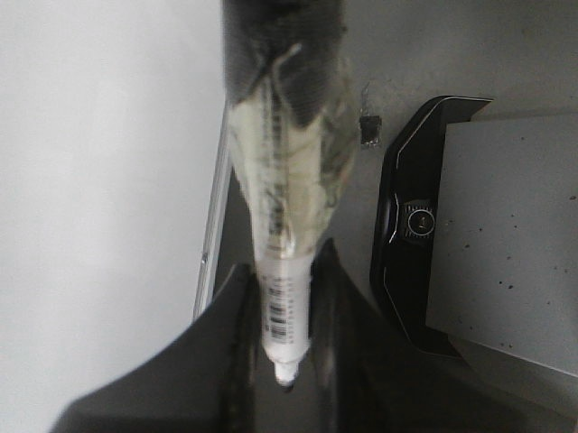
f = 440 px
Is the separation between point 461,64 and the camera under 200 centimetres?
Yes
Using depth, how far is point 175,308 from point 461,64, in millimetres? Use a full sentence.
In the real scene, point 175,308 and point 461,64 are separated by 897 millimetres, point to point.
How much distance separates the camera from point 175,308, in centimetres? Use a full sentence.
Along the camera's viewing axis, point 175,308 is 35.3 centimetres out.
